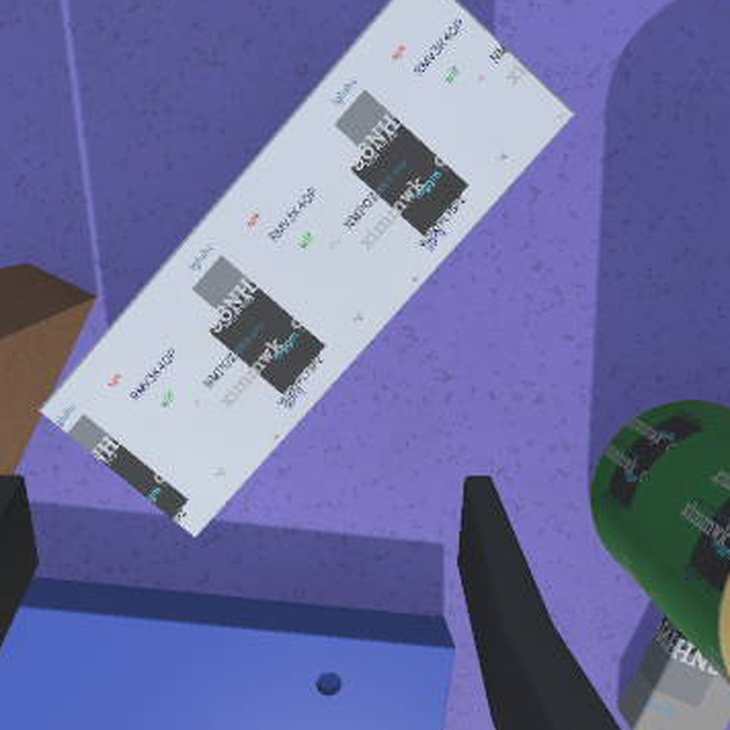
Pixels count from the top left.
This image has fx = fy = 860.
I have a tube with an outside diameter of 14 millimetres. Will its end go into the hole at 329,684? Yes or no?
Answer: No
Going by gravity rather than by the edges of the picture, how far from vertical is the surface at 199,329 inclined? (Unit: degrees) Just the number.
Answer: 90
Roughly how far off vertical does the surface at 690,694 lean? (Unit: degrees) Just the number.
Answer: 90
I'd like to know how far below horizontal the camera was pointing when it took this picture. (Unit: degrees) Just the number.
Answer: 79
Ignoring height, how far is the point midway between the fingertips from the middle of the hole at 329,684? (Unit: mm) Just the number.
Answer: 128
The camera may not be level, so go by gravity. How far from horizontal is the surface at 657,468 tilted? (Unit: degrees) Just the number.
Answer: 90
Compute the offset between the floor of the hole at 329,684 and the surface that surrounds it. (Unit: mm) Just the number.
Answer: 5
